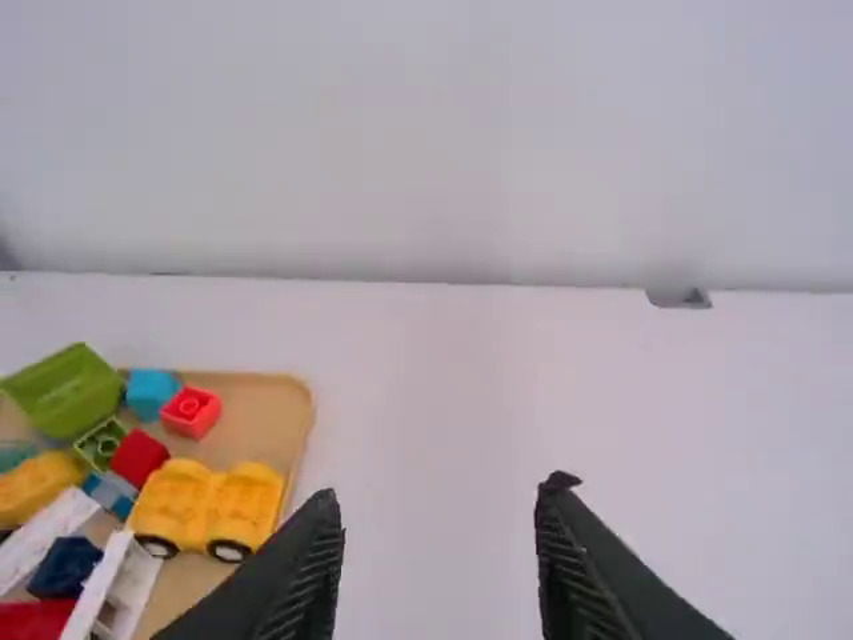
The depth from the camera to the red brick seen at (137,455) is 36.9 cm.
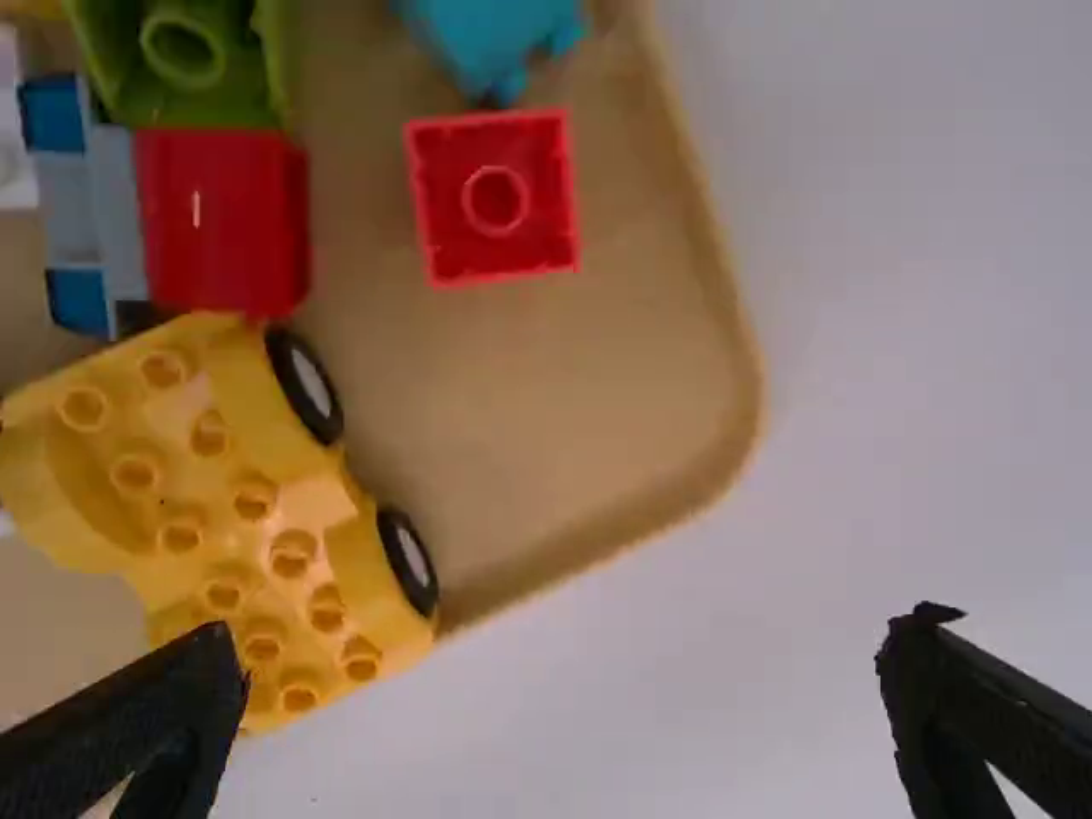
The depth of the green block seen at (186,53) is 11.9 cm.
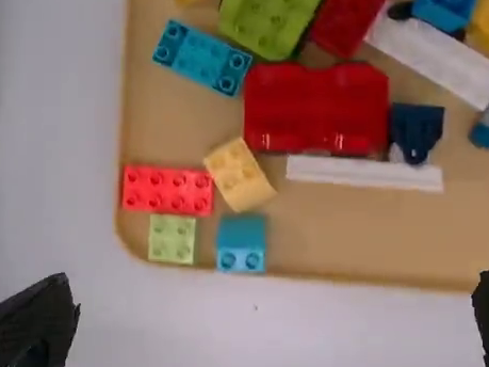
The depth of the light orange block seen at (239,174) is 28.6 cm.
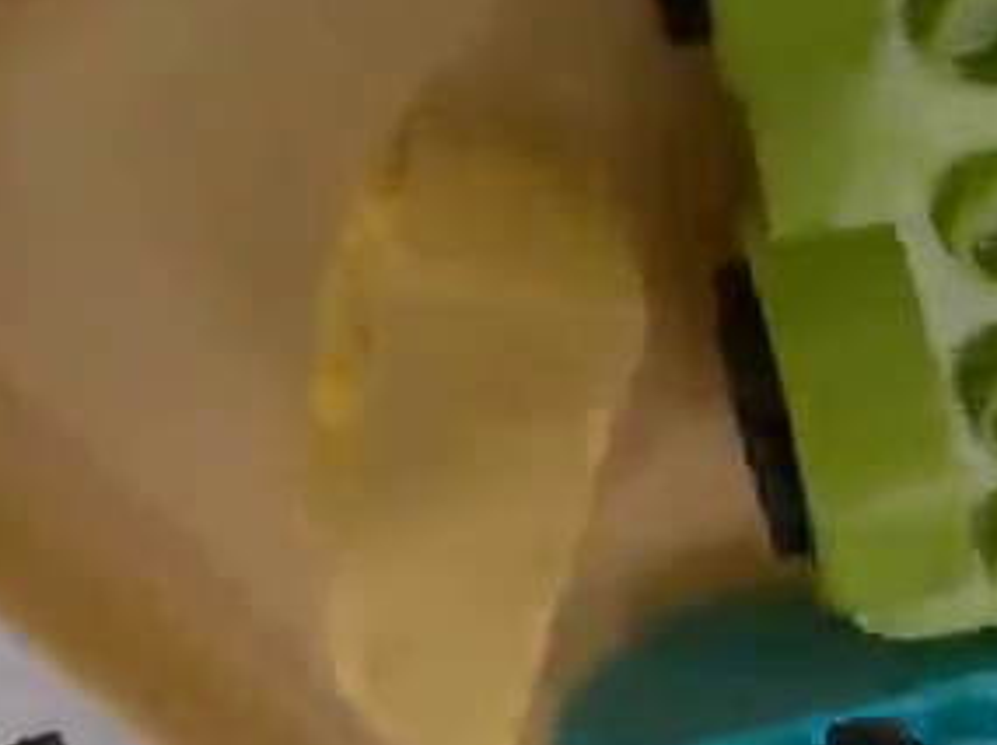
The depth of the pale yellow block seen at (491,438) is 10.7 cm.
